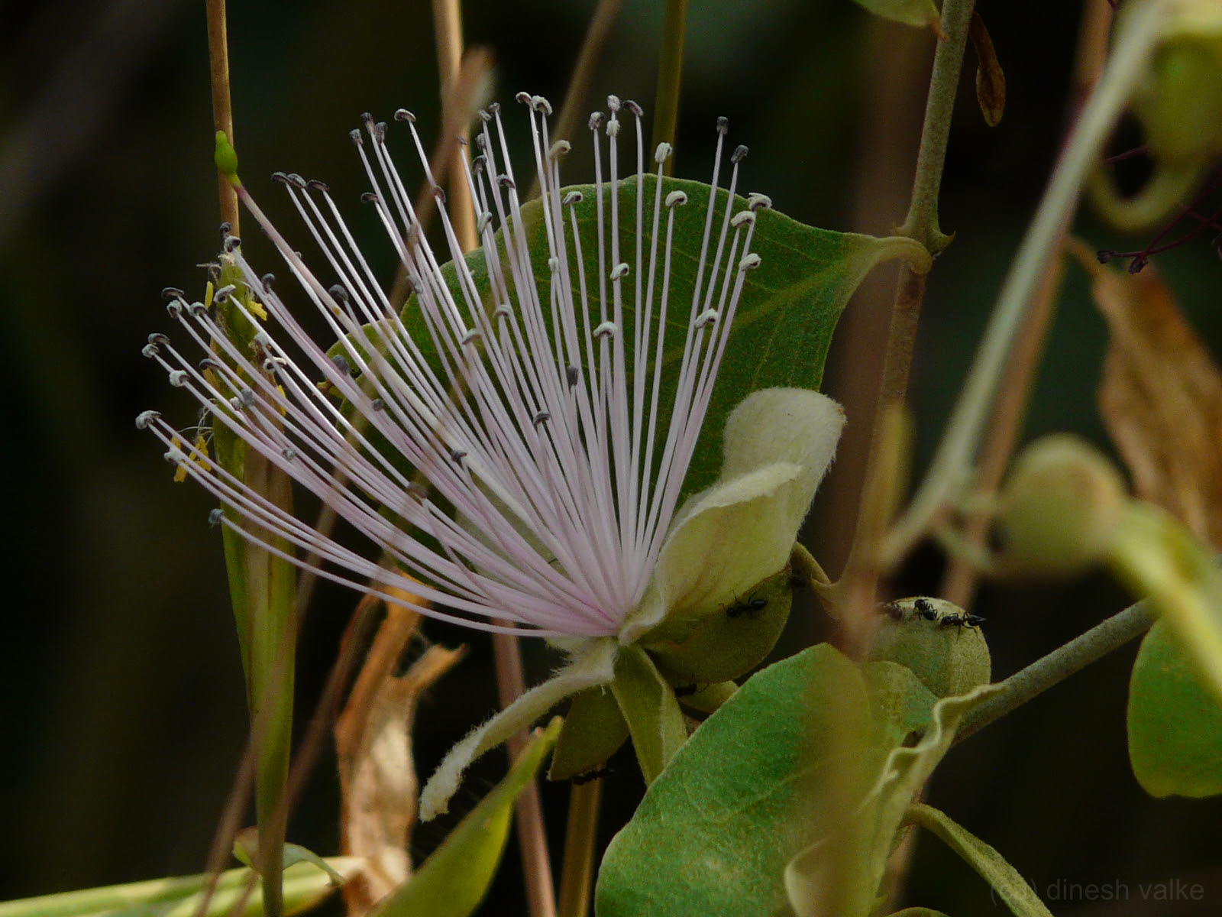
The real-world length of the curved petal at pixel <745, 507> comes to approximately two centimetres.
